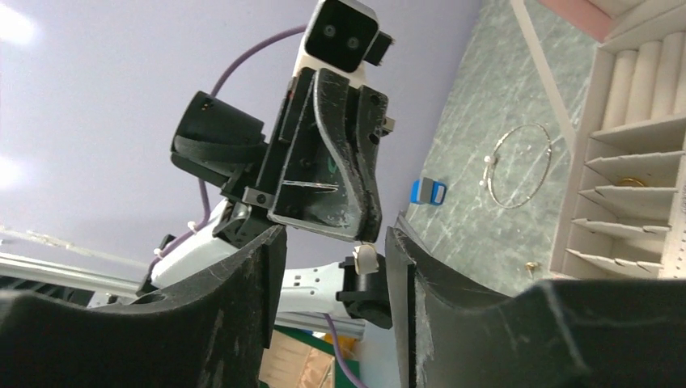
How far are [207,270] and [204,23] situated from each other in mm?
700

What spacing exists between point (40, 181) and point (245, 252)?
0.857 meters

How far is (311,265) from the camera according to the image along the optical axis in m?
0.799

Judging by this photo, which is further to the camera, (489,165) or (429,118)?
(429,118)

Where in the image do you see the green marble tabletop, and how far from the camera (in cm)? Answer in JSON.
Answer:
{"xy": [470, 97], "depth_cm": 60.7}

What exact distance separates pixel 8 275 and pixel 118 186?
29.9 centimetres

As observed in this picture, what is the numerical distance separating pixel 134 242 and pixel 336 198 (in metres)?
0.759

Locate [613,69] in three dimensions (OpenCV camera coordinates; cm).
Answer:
(18.3, -8.5, 24.1)

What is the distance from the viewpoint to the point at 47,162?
709 millimetres

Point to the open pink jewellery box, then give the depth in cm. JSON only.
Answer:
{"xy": [576, 173], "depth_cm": 23.7}

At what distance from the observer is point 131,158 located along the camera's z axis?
71.9cm

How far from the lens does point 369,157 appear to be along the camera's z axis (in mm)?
192

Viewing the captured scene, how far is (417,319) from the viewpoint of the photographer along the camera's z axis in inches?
3.11

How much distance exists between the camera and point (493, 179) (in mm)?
474

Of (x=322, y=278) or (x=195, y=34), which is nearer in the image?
(x=322, y=278)

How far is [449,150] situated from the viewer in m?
0.636

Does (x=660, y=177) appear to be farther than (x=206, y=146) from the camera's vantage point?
No

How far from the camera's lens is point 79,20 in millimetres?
645

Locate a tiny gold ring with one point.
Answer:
(631, 183)

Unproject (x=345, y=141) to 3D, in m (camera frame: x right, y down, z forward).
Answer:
(-0.002, -0.028, 0.195)
